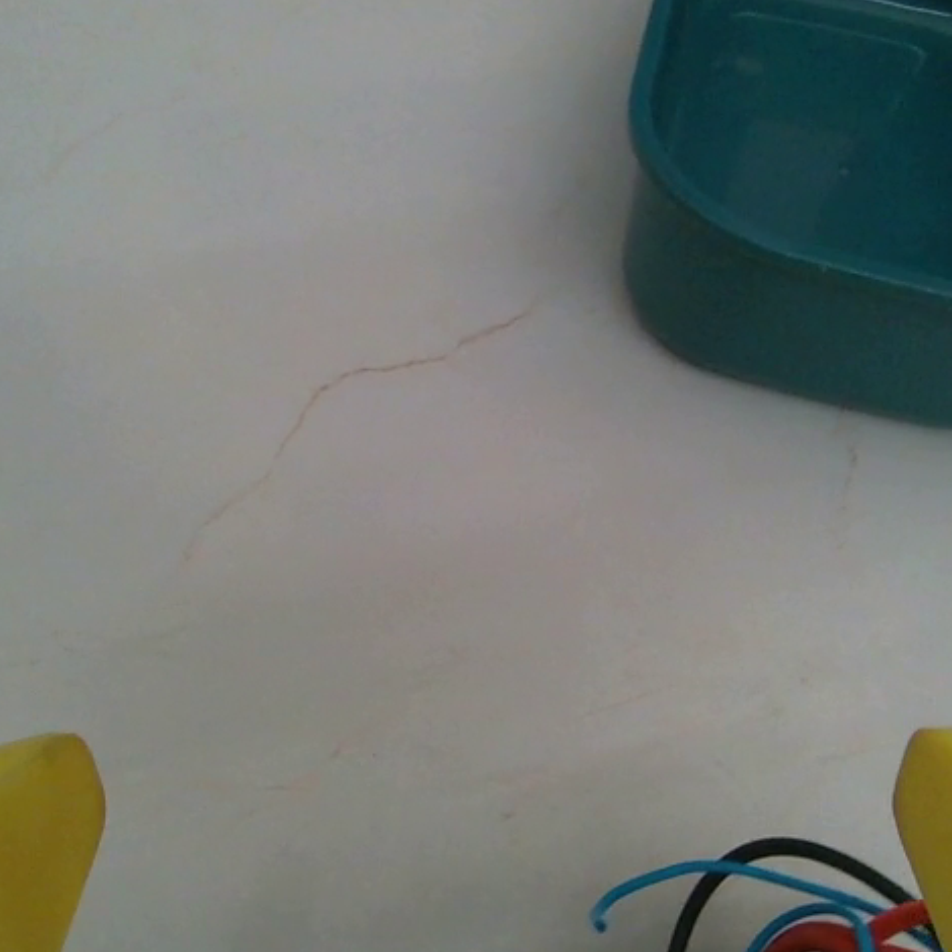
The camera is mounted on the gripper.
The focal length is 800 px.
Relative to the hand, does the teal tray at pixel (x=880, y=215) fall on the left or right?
right
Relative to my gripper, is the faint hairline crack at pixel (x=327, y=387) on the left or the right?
left
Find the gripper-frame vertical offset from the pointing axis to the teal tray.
3.4 cm up
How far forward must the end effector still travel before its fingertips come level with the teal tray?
22.6 cm
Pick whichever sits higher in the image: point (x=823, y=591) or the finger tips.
point (x=823, y=591)
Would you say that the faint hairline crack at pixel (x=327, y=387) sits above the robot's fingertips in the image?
yes
